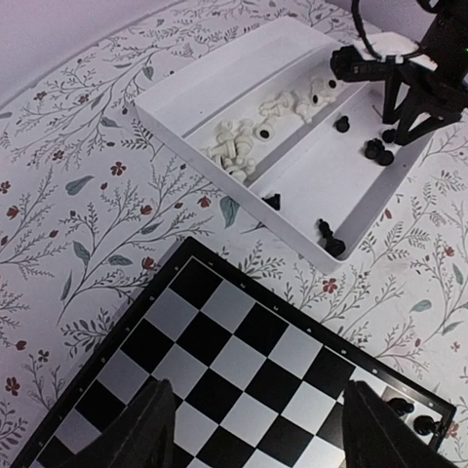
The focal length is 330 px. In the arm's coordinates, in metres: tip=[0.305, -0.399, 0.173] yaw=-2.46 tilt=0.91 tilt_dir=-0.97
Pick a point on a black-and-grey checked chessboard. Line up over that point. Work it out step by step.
Black-and-grey checked chessboard: pixel (258, 374)
Spot straight below the gripper: (238, 388)
Error right in the image: about 0.015 m
Error up in the image: about 0.011 m
Image right, in the arm's axes = (cos(yaw), sin(yaw)) = (cos(-2.46), sin(-2.46)) = (-0.777, -0.630)
Image up, in the arm's axes = (-sin(yaw), cos(yaw)) = (0.630, -0.777)
Move = error right * image right + error up * image up = 0.015 * (-0.777, -0.630) + 0.011 * (0.630, -0.777) = (-0.005, -0.018) m
Goal = tip + move = (0.305, -0.399) + (-0.005, -0.018) = (0.300, -0.417) m
Length of the move = sqrt((-0.005)^2 + (-0.018)^2) = 0.019 m
Lined up before moving (within 0.02 m)? 0.019 < 0.02, so yes
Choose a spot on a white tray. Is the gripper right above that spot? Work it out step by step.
White tray: pixel (313, 165)
Spot straight below the gripper: (238, 388)
Error right in the image: about 0.072 m
Error up in the image: about 0.213 m
Image right, in the arm's axes = (cos(yaw), sin(yaw)) = (cos(-2.46), sin(-2.46)) = (-0.777, -0.630)
Image up, in the arm's axes = (-sin(yaw), cos(yaw)) = (0.630, -0.777)
Move = error right * image right + error up * image up = 0.072 * (-0.777, -0.630) + 0.213 * (0.630, -0.777) = (0.078, -0.211) m
Goal = tip + move = (0.305, -0.399) + (0.078, -0.211) = (0.383, -0.610) m
Length of the move = sqrt(0.078^2 + (-0.211)^2) = 0.225 m
Lined up (within 0.02 m)? 0.225 >= 0.02, so no
